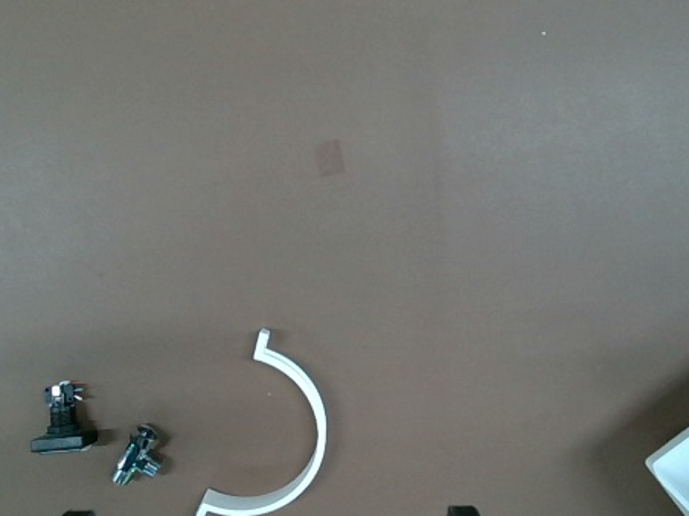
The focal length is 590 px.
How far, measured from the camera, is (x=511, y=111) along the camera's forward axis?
1.777ft

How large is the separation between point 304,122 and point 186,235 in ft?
0.486

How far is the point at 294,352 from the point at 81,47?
0.337m

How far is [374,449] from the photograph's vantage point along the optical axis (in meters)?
0.554

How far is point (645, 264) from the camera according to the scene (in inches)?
21.71

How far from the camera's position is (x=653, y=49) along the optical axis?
54.2 cm

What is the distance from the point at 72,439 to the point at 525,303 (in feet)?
1.433

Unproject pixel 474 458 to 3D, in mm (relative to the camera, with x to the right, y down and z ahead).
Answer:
(124, 192, 557)

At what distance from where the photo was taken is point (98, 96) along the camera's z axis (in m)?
0.533

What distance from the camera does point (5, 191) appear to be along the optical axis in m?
0.535

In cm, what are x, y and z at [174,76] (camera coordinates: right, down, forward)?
(-15.3, -16.2, 53.3)

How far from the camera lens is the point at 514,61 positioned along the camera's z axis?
540mm

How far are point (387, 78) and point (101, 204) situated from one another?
28.4 cm

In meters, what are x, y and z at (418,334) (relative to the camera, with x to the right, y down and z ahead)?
(0.068, 0.071, 0.550)

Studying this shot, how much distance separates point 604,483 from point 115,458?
18.55 inches

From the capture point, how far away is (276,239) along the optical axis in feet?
1.781

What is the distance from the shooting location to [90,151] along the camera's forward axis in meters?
0.535

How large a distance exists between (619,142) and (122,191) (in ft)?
1.477
